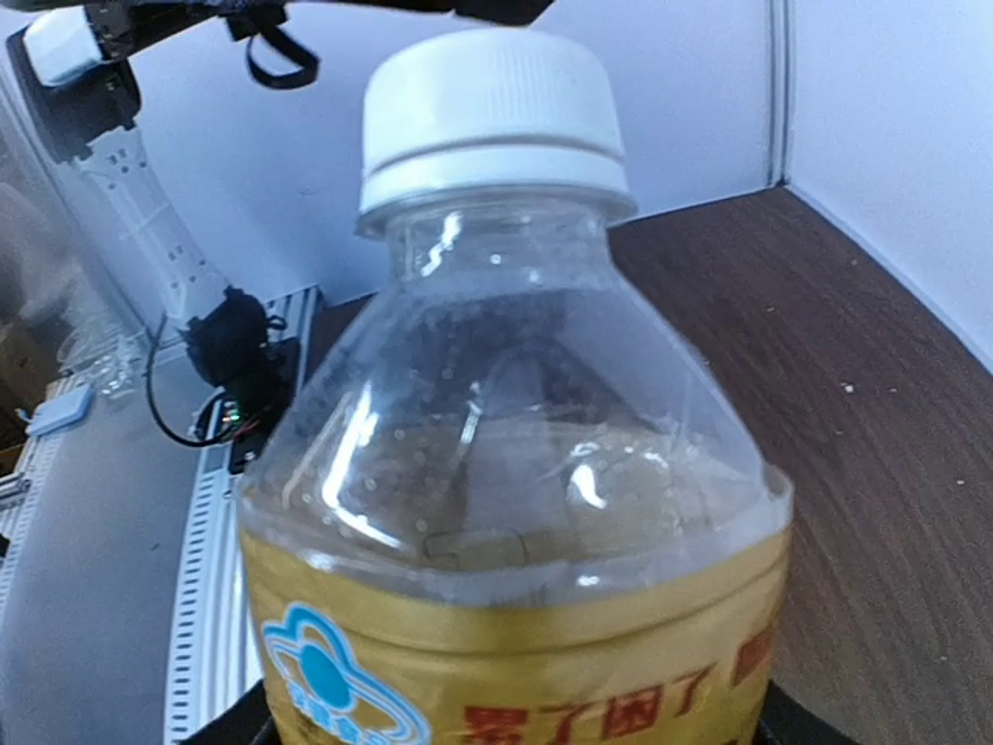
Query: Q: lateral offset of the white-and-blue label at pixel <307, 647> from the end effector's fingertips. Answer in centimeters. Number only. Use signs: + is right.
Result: -2.2
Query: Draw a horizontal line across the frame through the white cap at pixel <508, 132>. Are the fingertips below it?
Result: yes
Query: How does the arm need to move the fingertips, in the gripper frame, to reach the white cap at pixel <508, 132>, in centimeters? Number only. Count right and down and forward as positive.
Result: (-0.1, -8.9, -0.3)
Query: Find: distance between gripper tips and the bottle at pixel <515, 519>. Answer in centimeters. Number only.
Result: 5.9
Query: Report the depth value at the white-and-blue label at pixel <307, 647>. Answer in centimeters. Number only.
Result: 4.7
